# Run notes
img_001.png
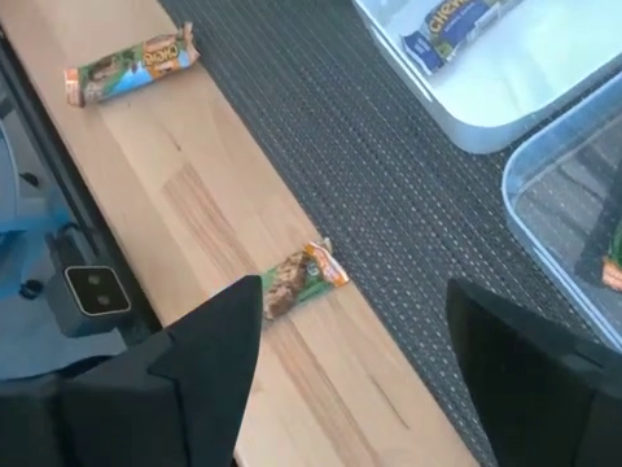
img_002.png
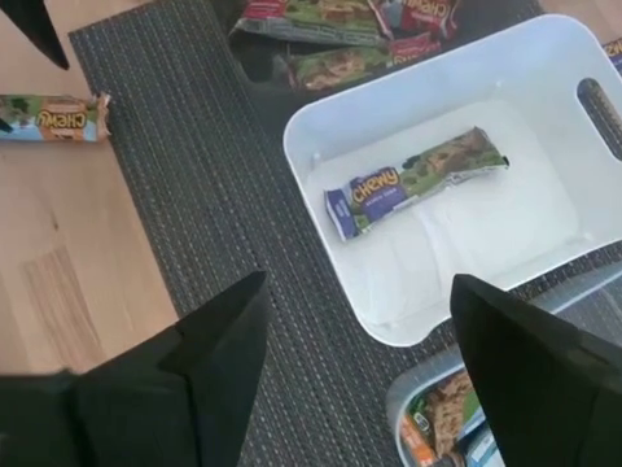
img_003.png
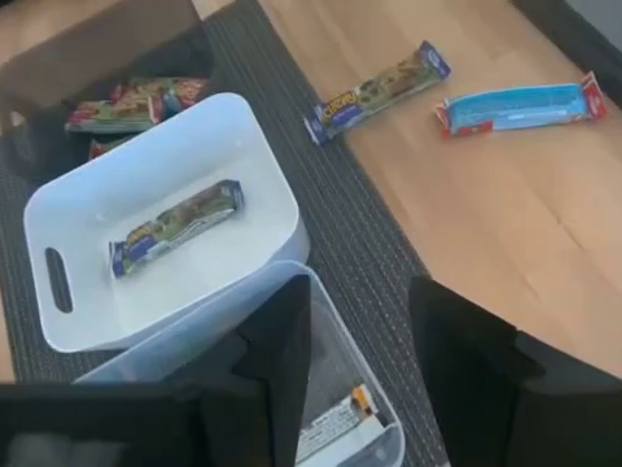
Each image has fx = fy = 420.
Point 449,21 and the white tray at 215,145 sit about 257 mm from each other.
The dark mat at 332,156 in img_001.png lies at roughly 306 mm from the camera.
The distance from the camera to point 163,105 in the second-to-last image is 323 mm.
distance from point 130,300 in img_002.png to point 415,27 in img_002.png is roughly 289 mm
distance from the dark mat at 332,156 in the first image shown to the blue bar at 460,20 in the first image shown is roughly 120 mm
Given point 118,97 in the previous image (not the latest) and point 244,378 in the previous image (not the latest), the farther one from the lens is point 118,97 in the previous image (not the latest).
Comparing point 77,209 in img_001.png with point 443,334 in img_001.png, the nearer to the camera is point 443,334 in img_001.png.
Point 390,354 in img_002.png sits 282 mm from the camera.
